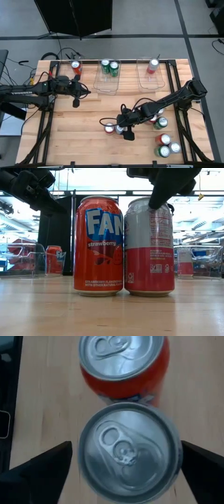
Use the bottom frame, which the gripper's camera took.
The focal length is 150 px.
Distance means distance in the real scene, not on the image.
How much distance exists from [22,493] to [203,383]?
215 mm

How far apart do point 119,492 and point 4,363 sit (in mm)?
312

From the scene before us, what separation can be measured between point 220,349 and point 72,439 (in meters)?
0.230

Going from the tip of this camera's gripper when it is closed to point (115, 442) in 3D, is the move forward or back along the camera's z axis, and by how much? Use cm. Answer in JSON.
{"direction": "back", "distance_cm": 2.8}

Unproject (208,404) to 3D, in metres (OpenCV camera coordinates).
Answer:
(0.118, -0.019, 0.188)

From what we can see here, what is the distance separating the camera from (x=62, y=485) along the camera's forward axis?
8.9cm

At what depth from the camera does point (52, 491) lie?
7.6 cm

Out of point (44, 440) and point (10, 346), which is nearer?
point (44, 440)

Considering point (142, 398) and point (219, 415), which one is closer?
point (142, 398)

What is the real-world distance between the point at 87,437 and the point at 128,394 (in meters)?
0.039

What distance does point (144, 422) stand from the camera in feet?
0.272

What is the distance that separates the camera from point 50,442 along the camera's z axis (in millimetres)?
227

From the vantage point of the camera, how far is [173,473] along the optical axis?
0.076 m

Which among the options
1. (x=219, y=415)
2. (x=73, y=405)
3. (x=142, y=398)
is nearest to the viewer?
(x=142, y=398)

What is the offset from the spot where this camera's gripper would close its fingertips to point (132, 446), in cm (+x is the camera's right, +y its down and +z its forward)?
(0.4, -0.5, -3.0)

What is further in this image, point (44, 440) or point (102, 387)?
point (44, 440)

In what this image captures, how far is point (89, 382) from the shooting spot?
0.329 feet

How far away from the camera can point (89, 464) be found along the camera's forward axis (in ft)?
0.272

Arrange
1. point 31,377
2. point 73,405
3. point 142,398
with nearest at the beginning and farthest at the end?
point 142,398 < point 73,405 < point 31,377

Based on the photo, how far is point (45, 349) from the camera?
0.260m

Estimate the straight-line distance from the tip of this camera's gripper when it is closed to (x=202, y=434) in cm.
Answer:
12.6

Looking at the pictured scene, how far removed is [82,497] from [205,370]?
23.1cm

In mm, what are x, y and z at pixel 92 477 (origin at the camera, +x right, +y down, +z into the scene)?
(-11, 32, 82)

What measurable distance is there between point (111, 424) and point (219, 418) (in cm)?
16.1

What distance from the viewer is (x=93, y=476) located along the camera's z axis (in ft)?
0.268

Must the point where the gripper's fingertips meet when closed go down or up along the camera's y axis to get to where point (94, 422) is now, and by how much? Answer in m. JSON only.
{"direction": "up", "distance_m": 0.018}

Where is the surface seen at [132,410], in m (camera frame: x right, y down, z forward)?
(0.011, -0.006, 0.085)
